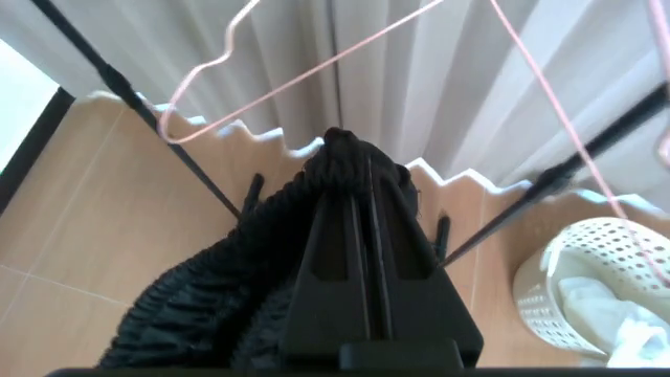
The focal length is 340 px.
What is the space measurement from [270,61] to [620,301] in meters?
1.217

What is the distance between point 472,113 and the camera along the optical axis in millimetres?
932

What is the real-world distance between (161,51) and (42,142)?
2.990ft

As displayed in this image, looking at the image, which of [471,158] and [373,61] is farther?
[471,158]

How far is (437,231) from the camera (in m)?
1.257

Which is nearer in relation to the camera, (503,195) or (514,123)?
(514,123)

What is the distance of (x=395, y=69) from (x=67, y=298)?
4.608 ft

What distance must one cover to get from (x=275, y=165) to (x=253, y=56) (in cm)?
54.1

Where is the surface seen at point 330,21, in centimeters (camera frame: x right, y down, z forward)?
(-0.5, -36.6, 74.1)

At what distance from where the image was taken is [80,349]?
117.9cm

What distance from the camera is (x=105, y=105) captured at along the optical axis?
1626 millimetres

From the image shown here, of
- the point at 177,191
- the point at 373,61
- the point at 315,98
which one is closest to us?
the point at 373,61

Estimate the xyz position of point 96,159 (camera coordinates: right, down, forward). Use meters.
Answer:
(-1.047, -0.129, 1.496)

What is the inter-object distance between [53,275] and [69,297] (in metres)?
0.120

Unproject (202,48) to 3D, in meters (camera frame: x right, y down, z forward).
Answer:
(-0.376, -0.405, 0.978)

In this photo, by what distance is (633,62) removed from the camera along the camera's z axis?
67.8cm

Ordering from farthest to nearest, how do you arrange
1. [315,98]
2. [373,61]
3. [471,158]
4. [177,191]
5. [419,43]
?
[177,191], [471,158], [315,98], [373,61], [419,43]

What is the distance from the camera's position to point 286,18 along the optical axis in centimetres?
80.9

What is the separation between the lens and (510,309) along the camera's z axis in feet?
3.750

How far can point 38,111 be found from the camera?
4.775 ft

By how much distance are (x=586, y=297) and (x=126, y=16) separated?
1590 mm

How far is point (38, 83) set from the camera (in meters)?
1.435

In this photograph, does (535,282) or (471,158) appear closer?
(535,282)
